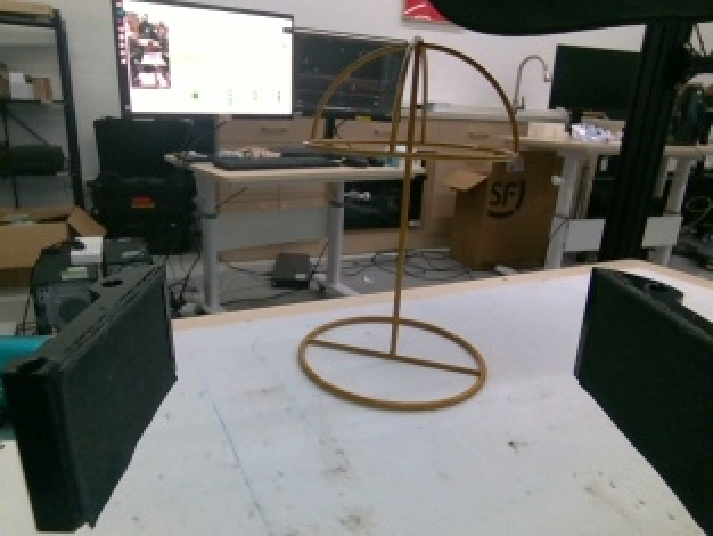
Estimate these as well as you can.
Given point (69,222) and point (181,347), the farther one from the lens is point (69,222).
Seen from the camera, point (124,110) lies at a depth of one hundred fifty-six centimetres.
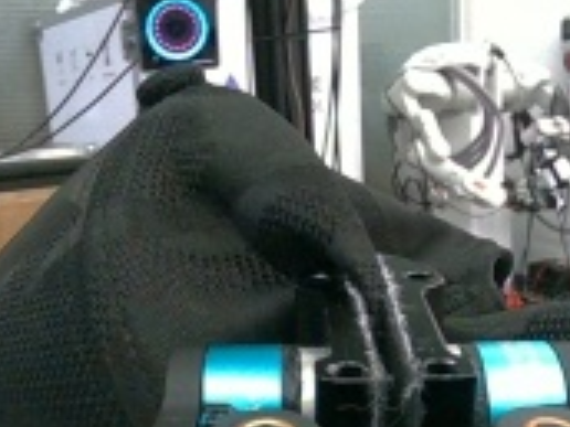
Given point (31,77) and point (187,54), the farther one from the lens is point (31,77).
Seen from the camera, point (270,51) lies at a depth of one hundred thirty-one centimetres.
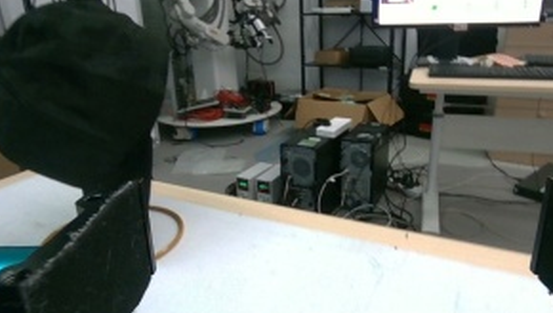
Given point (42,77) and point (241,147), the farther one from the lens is point (241,147).
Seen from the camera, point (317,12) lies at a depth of three hundred ten centimetres.
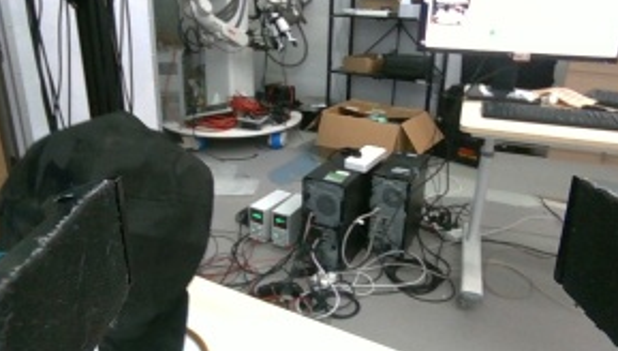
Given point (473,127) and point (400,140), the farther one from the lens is point (400,140).
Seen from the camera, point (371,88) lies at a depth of three hundred forty centimetres.
